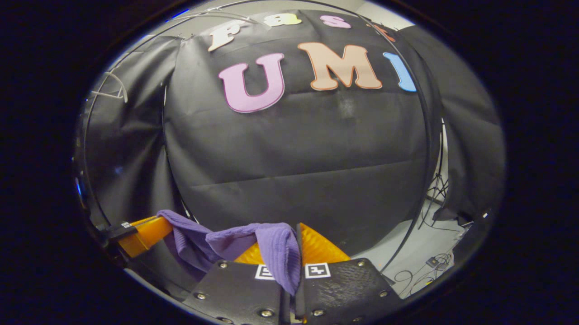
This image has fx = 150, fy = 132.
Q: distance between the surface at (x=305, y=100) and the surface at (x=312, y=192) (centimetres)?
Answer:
40.8 centimetres
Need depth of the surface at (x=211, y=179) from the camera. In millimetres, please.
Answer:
527 millimetres
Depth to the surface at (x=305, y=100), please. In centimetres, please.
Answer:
49.8 centimetres
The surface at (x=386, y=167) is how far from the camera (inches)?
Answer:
20.7 inches
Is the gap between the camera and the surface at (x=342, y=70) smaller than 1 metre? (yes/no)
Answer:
Yes
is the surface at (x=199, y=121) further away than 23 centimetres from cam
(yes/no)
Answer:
Yes
